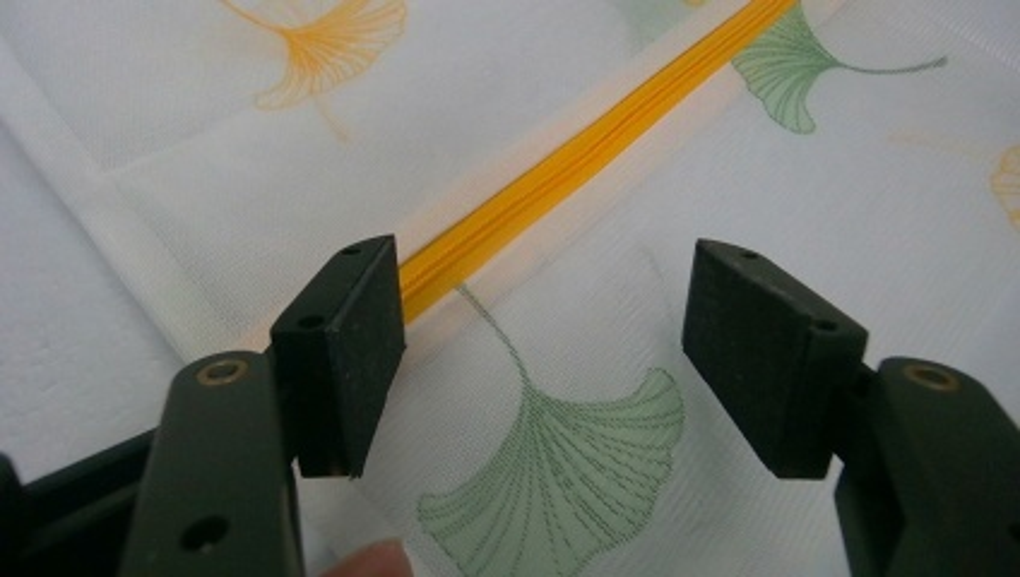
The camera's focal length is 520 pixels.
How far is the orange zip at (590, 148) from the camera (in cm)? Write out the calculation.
Real span ≈ 1.2 cm
Edges: (579, 133), (605, 168)
Span in pixels = √((605 - 579)² + (168 - 133)²) = 44 px
Distance from the camera = focal length · real span / span in pixels = 520 · 1.2 / 44 = 14.2 cm
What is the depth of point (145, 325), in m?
0.111
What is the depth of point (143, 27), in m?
0.139
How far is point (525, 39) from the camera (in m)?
0.148
